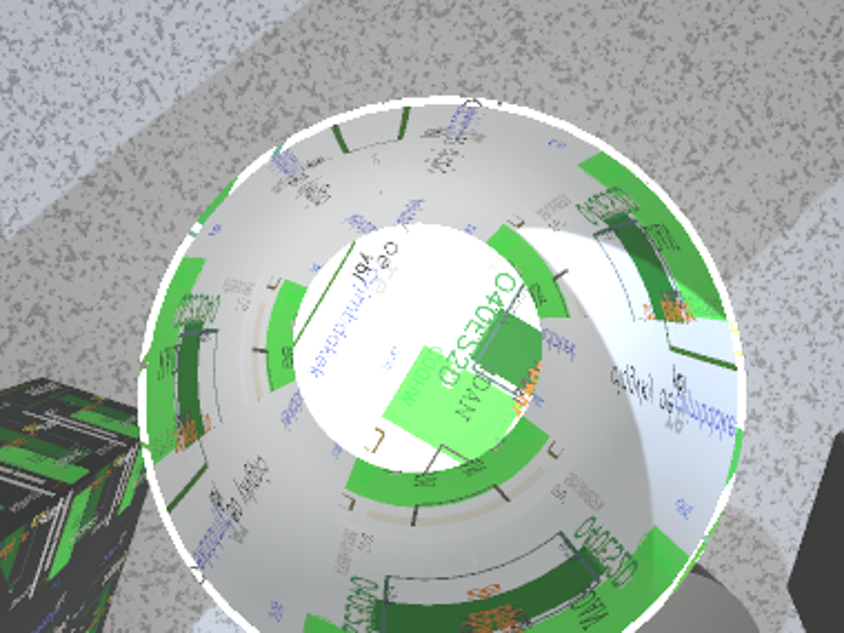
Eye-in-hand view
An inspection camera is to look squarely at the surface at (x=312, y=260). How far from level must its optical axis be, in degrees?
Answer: 17
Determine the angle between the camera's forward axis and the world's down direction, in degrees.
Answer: 4
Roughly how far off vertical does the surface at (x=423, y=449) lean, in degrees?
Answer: 90
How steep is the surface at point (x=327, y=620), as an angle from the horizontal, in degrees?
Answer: 88
